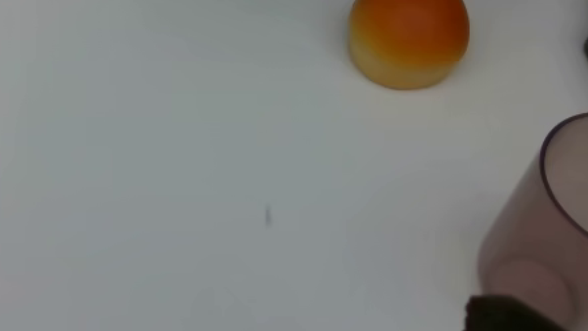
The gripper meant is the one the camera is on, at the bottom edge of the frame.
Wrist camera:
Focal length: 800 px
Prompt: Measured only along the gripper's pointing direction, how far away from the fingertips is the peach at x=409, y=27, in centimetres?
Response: 32 centimetres in the pointing direction.

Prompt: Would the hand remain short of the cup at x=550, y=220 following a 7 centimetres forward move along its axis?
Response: yes

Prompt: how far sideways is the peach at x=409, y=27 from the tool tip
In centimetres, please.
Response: Should be 12 centimetres right.

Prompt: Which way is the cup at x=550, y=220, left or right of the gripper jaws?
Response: right

